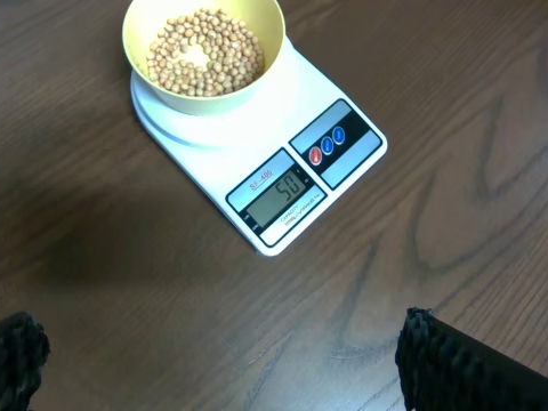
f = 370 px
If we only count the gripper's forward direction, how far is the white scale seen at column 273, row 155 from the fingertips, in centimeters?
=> 22.5 cm
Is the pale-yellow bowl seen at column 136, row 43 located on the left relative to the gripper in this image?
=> Yes
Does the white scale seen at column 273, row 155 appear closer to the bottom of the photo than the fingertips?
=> No
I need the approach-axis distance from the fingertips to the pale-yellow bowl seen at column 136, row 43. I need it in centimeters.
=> 23.5 cm
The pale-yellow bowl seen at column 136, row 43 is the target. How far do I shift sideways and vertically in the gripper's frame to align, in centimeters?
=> 6.6 cm to the left, 5.9 cm up
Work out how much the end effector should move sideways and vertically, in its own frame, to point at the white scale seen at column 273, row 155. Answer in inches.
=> 1.6 in to the right, 1.0 in down
